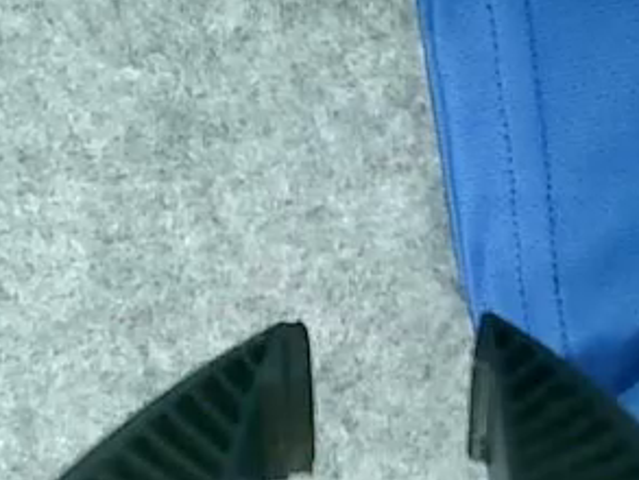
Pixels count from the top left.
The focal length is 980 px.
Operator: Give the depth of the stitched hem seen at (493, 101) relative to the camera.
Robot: About 17.7 cm.
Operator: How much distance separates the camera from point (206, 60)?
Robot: Roughly 18.7 cm.
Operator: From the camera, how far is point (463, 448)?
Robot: Roughly 21.8 cm.
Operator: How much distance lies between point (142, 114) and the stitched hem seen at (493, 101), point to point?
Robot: Looks like 6.7 cm.
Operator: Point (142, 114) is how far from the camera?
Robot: Close to 19.0 cm.
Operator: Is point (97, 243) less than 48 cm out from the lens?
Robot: yes
